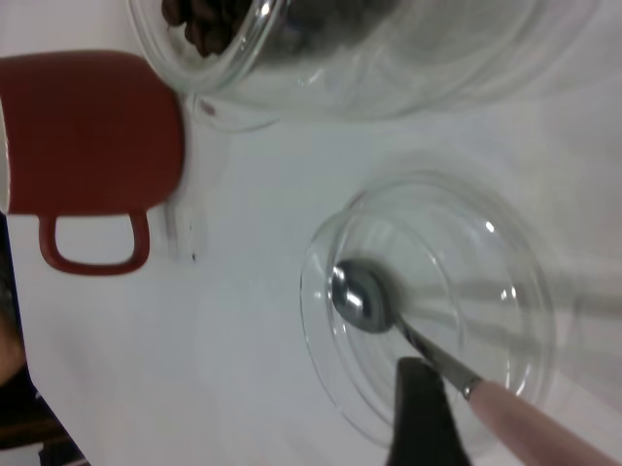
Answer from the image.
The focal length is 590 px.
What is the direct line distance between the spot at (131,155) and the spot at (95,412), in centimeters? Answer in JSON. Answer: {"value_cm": 37.1}
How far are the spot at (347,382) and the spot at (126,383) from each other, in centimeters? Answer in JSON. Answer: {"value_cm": 30.0}
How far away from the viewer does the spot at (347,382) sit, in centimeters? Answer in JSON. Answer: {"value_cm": 23.2}
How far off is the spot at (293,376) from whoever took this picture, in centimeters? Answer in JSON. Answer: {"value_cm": 26.5}
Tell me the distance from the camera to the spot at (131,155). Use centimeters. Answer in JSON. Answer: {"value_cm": 30.1}
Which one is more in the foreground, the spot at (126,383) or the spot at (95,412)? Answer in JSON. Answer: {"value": "spot at (126,383)"}
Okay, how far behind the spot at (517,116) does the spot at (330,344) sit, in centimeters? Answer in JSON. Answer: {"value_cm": 8.3}
